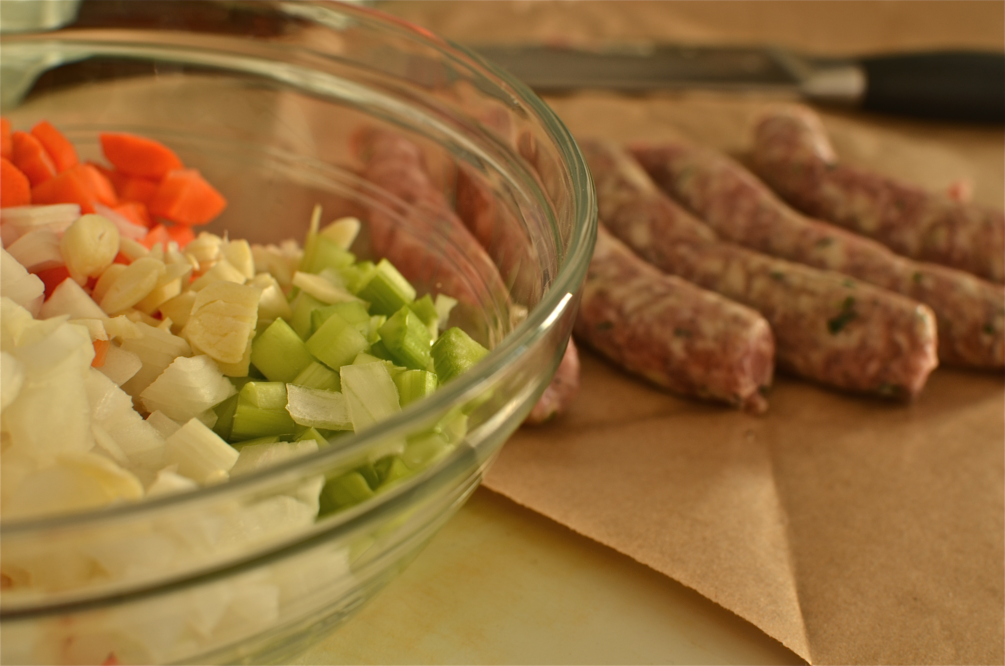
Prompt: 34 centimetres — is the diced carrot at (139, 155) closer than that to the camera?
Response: yes

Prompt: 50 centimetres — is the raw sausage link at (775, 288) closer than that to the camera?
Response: yes

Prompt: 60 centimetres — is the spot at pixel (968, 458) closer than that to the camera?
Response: yes

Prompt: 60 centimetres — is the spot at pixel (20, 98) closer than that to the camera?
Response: yes

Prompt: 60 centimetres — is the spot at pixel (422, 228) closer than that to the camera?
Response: yes

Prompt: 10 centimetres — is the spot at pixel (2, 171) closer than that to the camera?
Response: no

